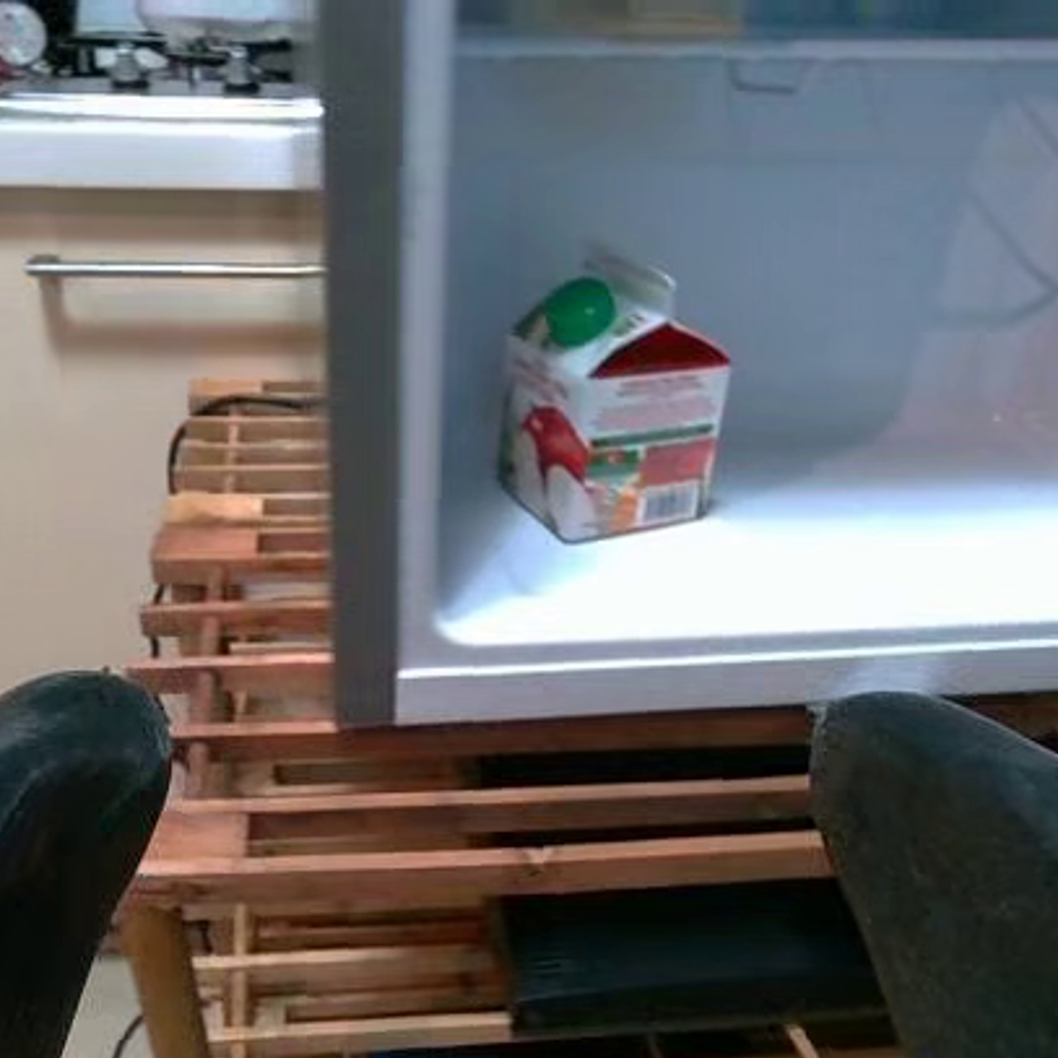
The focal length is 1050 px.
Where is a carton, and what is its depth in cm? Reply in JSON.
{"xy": [614, 404], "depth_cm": 41.1}
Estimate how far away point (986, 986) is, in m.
0.07
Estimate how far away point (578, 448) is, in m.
0.42
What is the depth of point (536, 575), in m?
0.42
